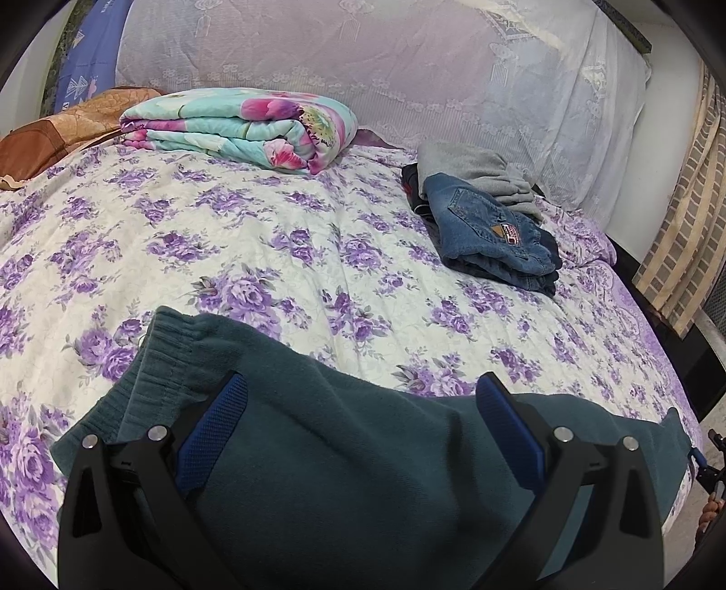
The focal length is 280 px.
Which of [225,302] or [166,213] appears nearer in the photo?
[225,302]

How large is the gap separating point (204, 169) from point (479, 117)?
73.3cm

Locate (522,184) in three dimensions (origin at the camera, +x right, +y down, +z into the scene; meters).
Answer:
(0.316, -0.222, 0.444)

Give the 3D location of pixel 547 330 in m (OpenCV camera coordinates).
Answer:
(0.224, 0.038, 0.277)

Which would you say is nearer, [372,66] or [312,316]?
[312,316]

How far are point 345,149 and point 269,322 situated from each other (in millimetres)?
640

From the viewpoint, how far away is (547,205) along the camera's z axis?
0.712 m

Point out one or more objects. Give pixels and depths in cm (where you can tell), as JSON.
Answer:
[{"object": "bed", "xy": [272, 236], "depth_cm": 21.5}, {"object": "teal pants", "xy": [327, 454], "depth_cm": 9.2}, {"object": "ribbed waistband", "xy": [159, 344]}, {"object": "grey garment", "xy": [480, 172], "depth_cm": 45.8}, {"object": "pale lace curtain", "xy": [363, 59]}, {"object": "folded floral quilt", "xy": [236, 132], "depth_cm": 35.0}]

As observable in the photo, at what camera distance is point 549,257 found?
1.172ft

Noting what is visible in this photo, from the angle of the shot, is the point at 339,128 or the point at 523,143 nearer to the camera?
the point at 339,128

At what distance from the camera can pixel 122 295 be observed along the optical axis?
0.400ft

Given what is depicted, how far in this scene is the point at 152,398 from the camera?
0.076 metres

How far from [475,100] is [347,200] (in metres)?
0.601

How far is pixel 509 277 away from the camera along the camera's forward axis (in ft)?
1.095

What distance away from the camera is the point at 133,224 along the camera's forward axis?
0.571 ft

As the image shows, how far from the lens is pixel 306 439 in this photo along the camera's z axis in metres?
0.094

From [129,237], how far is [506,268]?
41.0cm

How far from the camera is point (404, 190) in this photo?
55.8 centimetres
